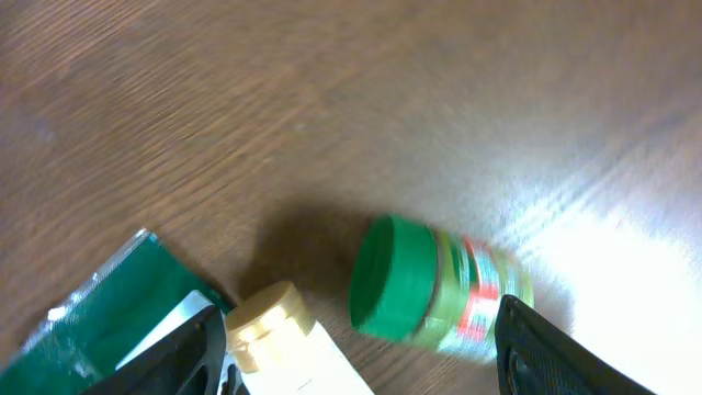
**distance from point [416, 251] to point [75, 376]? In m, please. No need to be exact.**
0.20 m

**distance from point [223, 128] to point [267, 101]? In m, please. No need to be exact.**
0.03 m

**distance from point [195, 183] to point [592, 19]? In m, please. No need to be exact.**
0.31 m

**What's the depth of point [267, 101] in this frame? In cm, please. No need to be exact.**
22 cm

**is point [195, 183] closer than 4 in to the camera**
no

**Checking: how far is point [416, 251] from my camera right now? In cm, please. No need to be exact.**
18 cm

